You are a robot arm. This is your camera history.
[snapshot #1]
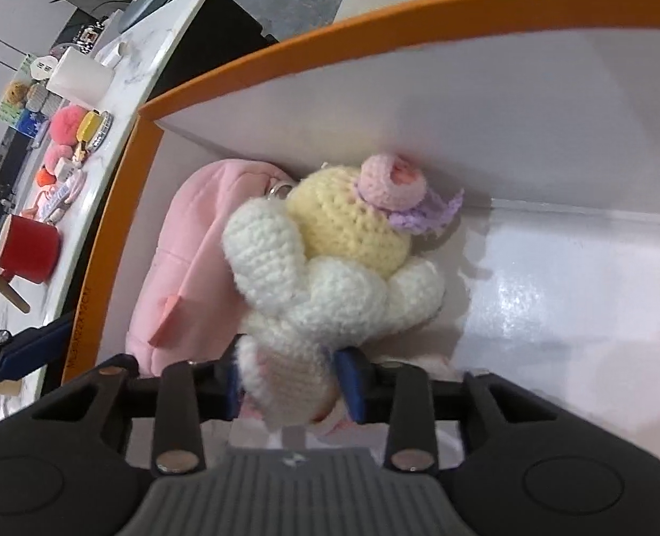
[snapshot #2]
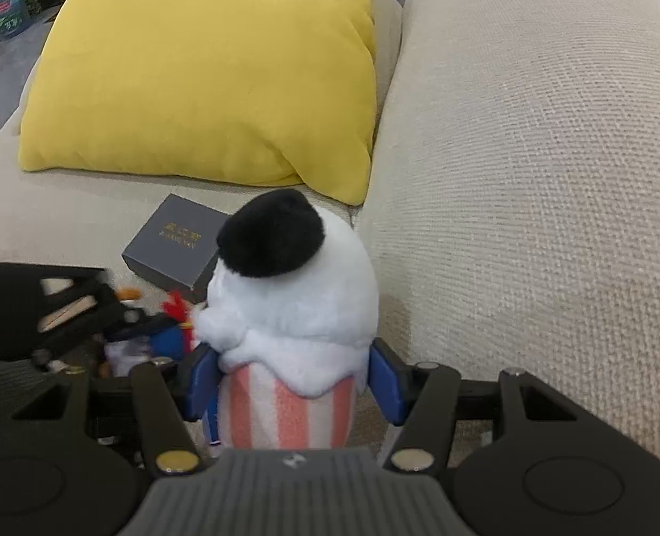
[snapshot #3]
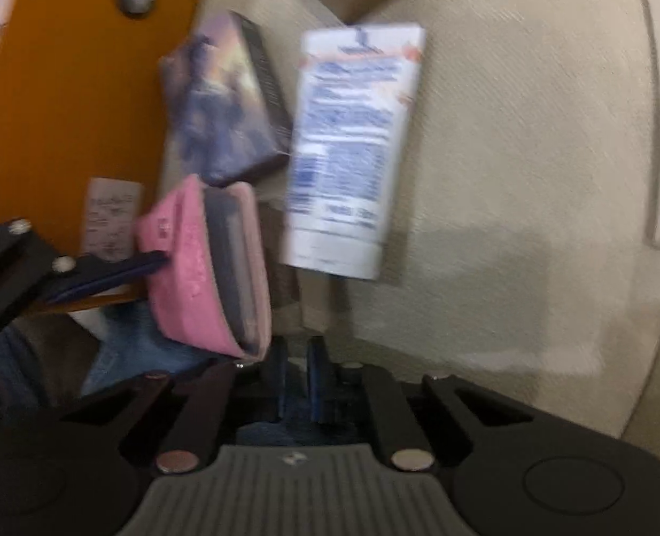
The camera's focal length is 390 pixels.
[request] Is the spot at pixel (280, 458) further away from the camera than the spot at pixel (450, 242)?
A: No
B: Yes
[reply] A: No
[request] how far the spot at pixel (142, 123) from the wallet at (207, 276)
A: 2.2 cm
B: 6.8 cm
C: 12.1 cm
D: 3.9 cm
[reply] C: 12.1 cm
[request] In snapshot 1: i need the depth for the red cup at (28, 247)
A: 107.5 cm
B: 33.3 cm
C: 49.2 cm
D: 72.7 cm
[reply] C: 49.2 cm
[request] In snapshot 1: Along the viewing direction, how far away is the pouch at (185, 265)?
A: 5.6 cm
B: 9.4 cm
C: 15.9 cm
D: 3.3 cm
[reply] C: 15.9 cm
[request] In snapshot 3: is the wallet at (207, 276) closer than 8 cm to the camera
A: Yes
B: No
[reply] B: No
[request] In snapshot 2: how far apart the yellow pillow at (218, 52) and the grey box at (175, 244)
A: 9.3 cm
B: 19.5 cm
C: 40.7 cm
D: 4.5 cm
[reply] B: 19.5 cm
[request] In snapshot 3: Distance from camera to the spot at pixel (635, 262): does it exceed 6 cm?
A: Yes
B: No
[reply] A: Yes
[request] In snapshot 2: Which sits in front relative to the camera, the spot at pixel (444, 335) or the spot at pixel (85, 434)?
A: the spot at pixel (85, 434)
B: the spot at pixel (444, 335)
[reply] A: the spot at pixel (85, 434)
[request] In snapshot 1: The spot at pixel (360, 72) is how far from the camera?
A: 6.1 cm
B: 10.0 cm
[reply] B: 10.0 cm
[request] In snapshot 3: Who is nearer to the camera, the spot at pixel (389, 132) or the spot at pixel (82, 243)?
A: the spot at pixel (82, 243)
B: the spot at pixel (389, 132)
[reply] B: the spot at pixel (389, 132)
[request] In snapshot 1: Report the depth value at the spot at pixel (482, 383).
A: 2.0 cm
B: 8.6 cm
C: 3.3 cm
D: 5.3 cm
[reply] B: 8.6 cm
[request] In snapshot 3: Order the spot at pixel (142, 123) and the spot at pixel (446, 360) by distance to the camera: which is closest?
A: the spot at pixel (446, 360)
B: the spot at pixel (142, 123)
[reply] A: the spot at pixel (446, 360)
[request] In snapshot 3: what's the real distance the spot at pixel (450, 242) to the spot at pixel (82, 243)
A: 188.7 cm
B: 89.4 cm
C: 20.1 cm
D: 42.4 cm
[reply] C: 20.1 cm
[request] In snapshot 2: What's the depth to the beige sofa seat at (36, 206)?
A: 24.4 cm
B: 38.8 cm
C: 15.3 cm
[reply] B: 38.8 cm
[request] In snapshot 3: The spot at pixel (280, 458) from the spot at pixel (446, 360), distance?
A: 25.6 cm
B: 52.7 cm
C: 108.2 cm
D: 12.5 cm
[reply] D: 12.5 cm
